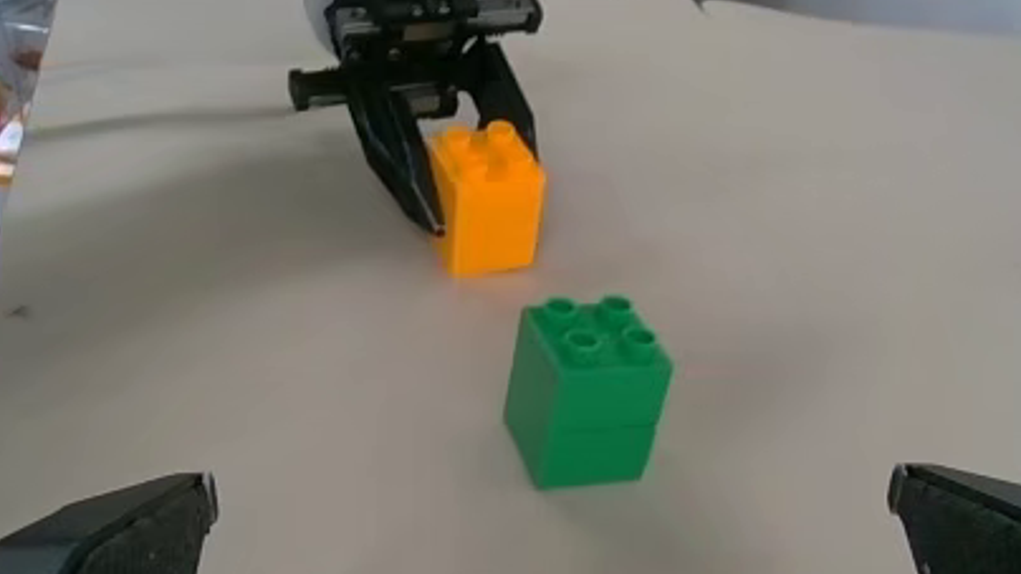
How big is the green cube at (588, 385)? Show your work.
Physical size ≈ 4.9 cm
Edge pixels: (588, 302), (588, 484)
Apparent size = 484 − 302 = 182 px
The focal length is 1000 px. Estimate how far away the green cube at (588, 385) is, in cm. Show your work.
Distance = focal length × physical size / apparent size = 1000 × 4.9 / 182 = 26.9 cm
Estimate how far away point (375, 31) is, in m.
0.363
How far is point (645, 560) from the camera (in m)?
0.255
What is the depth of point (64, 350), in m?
0.296
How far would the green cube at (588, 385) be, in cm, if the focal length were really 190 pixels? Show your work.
Distance = focal length × physical size / apparent size = 190 × 4.9 / 182 = 5.1 cm
